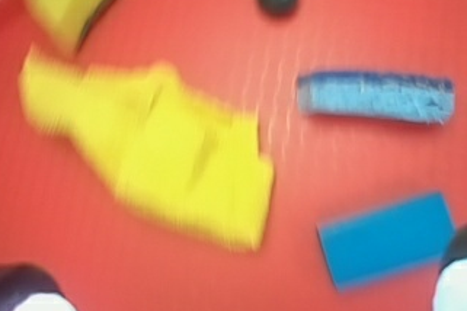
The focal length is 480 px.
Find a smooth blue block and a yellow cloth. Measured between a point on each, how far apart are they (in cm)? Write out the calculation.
Smooth blue block: at (389, 240), depth ≈ 22.7 cm
Yellow cloth: at (201, 189), depth ≈ 23.3 cm
Gap in the image plane ≈ 9.3 cm
Depth gap = 23.3 - 22.7 = 0.6 cm
Distance = √(gap in the image plane² + depth gap²) = √(9.3² + 0.6²) = 9.3 cm
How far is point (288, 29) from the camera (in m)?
0.262
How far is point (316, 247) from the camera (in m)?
0.236
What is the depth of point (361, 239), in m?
0.228
